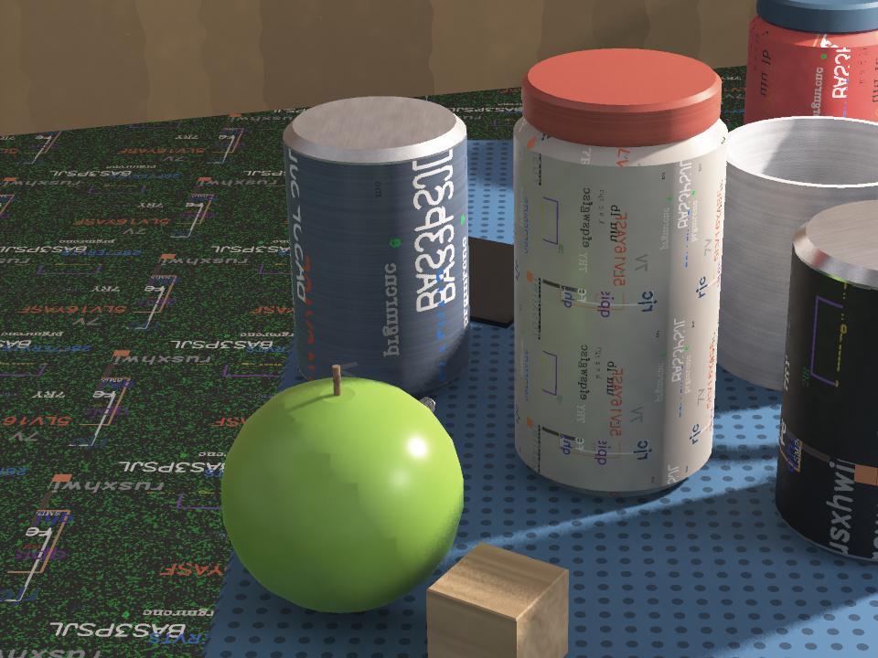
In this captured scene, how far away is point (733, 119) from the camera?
3.748 meters

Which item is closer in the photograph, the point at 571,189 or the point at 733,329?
the point at 571,189

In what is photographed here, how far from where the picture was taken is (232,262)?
3109 mm

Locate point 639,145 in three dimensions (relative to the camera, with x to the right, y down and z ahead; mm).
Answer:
(68, -62, 599)

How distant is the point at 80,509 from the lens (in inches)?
93.11

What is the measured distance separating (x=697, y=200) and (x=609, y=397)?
7.8 cm

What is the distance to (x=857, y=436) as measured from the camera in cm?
59.3

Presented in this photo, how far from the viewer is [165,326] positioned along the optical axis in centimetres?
287.7

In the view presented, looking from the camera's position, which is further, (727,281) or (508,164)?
(508,164)

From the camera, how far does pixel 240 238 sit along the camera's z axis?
3207 millimetres

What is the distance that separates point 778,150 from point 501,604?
30.8 cm

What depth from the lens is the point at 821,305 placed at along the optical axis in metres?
0.586

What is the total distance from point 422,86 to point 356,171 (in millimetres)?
3273

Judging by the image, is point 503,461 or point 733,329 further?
point 733,329

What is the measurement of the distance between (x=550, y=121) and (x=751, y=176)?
0.132 metres

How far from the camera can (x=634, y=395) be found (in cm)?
63.5

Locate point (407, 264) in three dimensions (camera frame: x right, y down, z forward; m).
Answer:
(-0.012, -0.026, 0.704)
